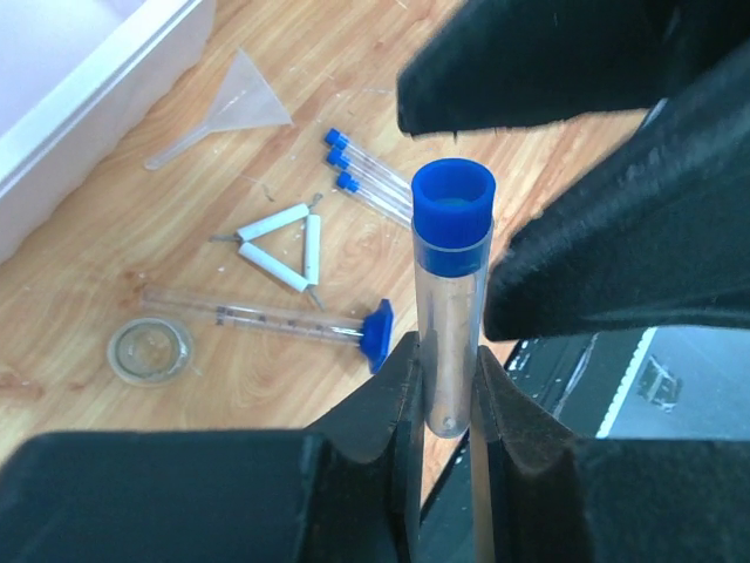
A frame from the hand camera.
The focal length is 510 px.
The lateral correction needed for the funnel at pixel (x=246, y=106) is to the left.
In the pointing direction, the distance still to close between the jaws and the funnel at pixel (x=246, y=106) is 261 millimetres.
